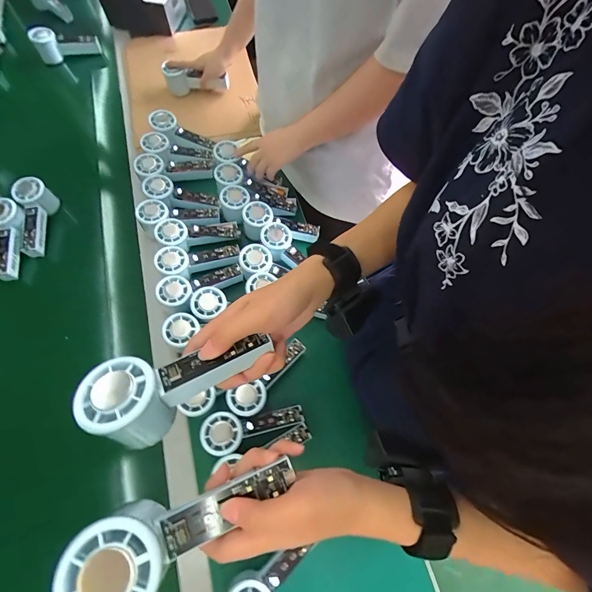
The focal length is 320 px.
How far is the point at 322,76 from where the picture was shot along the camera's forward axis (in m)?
0.485

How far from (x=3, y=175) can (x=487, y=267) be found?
1.068 metres

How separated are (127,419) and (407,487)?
22.1cm

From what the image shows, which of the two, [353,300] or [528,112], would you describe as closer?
[528,112]

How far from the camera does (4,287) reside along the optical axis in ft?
1.997

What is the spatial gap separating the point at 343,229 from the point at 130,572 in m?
0.571

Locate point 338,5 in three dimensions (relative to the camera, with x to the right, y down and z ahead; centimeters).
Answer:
(5.5, -37.4, 41.8)

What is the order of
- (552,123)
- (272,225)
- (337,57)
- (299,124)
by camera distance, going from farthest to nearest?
1. (272,225)
2. (299,124)
3. (337,57)
4. (552,123)

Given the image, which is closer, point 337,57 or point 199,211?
point 337,57

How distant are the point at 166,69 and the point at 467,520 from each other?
948 millimetres

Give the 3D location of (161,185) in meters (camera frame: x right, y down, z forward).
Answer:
(-0.258, -0.212, 0.622)

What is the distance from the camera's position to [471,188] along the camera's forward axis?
203 mm

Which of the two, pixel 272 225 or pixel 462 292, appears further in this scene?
pixel 272 225

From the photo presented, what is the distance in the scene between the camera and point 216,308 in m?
0.539

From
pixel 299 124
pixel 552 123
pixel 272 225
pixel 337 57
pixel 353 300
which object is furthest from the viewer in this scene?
pixel 272 225

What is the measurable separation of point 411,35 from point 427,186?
25.9 cm

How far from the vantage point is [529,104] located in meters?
0.175

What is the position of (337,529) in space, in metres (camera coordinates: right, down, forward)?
(0.028, 0.160, 0.222)

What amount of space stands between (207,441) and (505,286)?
42.3 centimetres

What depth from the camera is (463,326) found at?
0.222 metres

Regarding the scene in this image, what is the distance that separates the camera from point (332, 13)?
429 millimetres

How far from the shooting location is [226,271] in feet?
1.930

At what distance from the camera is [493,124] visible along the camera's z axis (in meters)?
0.205
